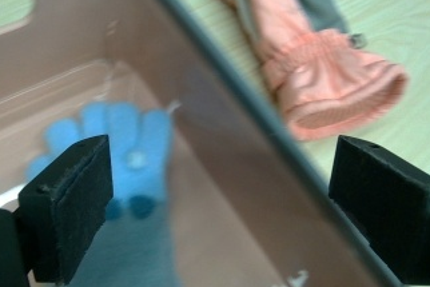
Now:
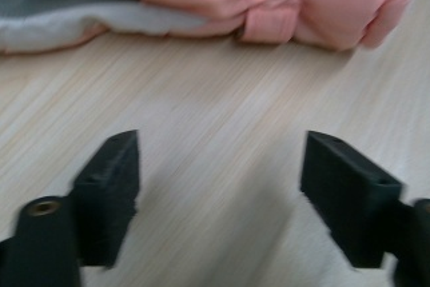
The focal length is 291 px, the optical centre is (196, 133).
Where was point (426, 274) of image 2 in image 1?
on the gripper
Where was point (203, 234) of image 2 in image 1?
hidden
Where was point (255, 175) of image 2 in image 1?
out of view
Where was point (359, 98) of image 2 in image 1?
out of view
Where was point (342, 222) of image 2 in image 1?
on the gripper
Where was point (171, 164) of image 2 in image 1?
hidden
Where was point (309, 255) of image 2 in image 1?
out of view
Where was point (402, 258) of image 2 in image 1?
on the gripper
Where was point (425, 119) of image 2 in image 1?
out of view
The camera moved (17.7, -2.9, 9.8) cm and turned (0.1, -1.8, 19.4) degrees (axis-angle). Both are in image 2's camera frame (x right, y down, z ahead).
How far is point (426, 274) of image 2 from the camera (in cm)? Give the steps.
In image 1: it moves with the camera, so can't triangulate
Depth: about 5.1 cm
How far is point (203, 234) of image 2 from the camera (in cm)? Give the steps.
In image 1: hidden, so can't triangulate
Depth: about 11.1 cm
